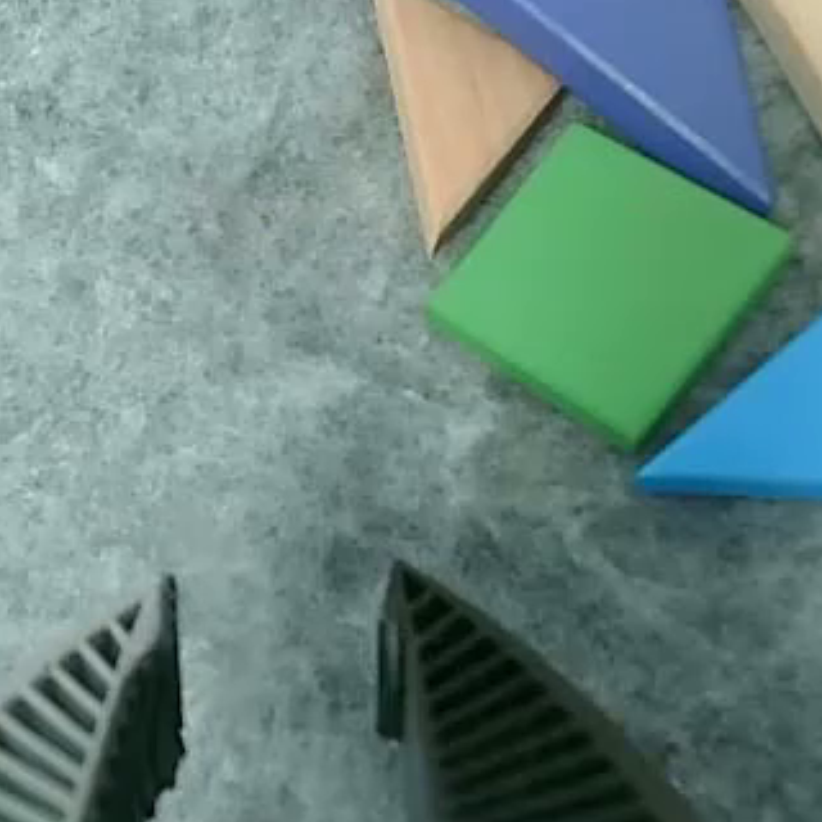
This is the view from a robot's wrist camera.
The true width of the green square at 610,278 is 3.3 cm.
